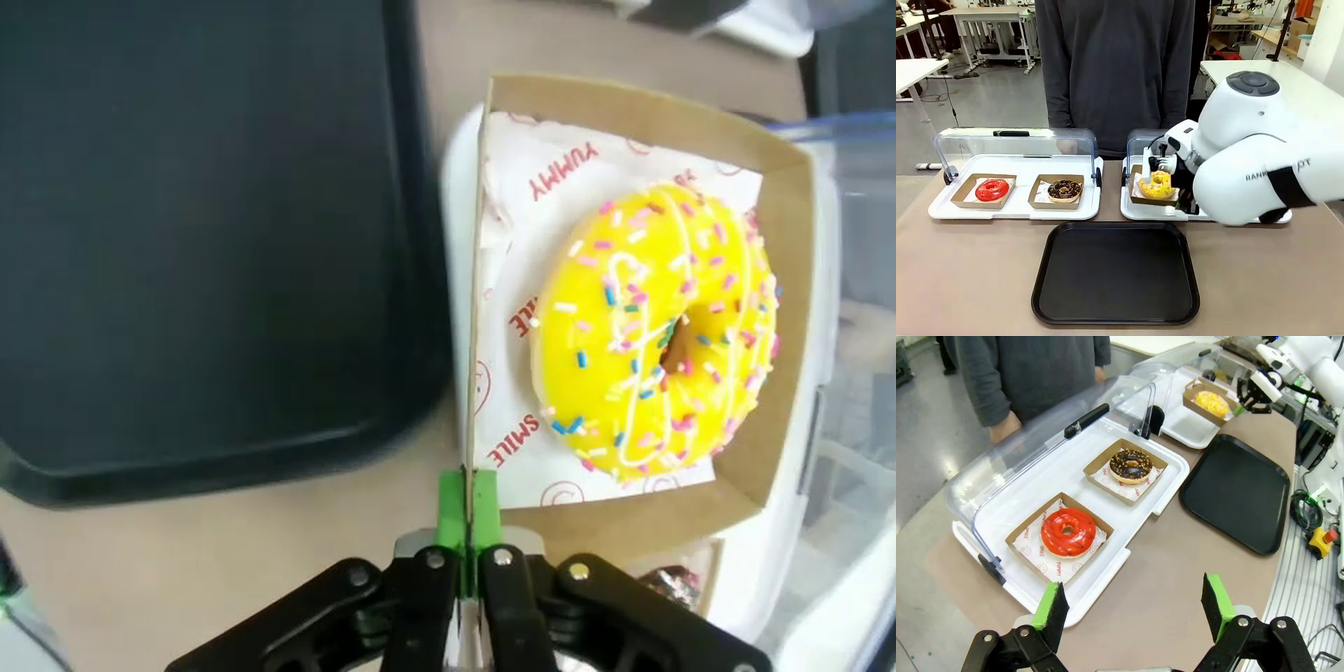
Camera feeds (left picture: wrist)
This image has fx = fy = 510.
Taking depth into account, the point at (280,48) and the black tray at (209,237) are 9.3cm apart.
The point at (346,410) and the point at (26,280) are 17.7cm apart.
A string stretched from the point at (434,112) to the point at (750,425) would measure 19.2cm.
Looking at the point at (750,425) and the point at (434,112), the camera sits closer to the point at (750,425).
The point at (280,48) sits 19.4cm from the camera.
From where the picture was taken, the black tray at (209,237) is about 20.5cm away.
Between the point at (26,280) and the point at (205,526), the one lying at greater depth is the point at (205,526).
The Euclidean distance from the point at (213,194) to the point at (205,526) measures 16.3cm.
